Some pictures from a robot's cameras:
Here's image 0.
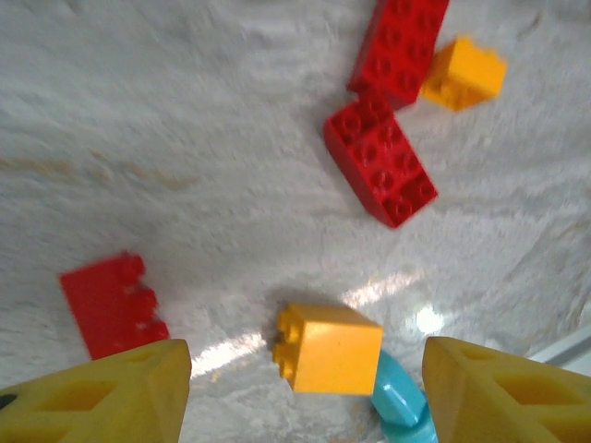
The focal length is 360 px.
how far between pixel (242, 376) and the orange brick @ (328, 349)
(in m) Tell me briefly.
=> Looks like 0.05 m.
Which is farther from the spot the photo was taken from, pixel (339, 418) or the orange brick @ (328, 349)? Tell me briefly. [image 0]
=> Pixel (339, 418) sits farther back.
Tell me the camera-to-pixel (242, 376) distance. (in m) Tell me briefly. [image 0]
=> It's 0.18 m away.
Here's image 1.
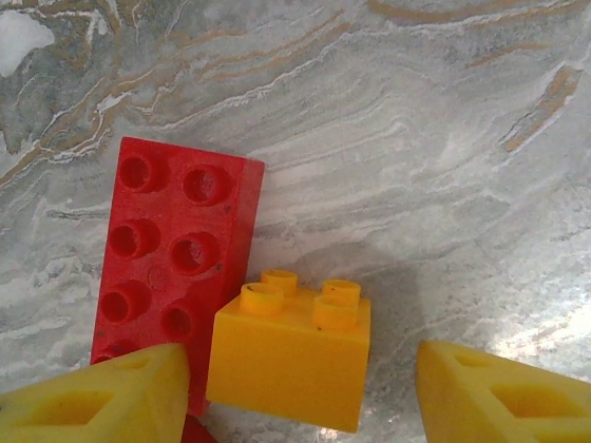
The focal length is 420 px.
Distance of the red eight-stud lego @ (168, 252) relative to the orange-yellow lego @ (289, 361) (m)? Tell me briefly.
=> Around 0.04 m, point to point.
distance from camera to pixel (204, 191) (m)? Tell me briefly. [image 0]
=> Around 0.17 m.
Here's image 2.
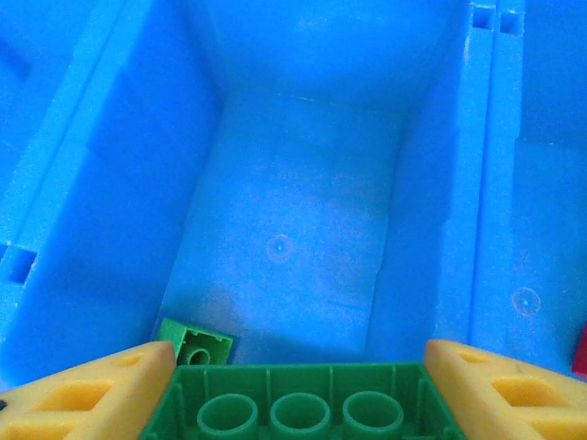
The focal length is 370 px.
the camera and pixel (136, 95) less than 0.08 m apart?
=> nope
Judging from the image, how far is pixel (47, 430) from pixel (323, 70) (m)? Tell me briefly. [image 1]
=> Just about 0.09 m.
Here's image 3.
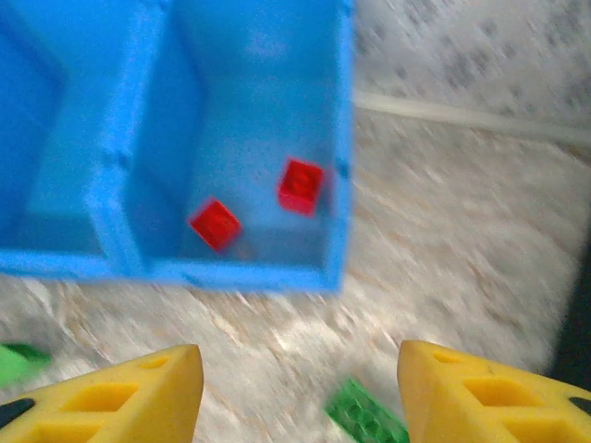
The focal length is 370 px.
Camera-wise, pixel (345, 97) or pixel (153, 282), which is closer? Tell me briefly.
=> pixel (345, 97)
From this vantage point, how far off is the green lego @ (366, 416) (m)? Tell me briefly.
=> 0.27 m.
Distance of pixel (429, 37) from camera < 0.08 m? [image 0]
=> nope
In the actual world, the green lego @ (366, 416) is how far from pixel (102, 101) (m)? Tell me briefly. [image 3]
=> I'd say 0.38 m.
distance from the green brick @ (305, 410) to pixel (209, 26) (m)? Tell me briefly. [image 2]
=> My estimate is 0.21 m.
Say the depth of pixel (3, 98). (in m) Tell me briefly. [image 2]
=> Looks like 0.26 m.
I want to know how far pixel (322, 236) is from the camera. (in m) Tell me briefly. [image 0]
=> About 0.19 m from the camera.
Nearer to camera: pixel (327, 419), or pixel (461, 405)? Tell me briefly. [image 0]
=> Pixel (461, 405) is closest.
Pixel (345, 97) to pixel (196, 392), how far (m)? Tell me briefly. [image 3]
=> 0.21 m or so.
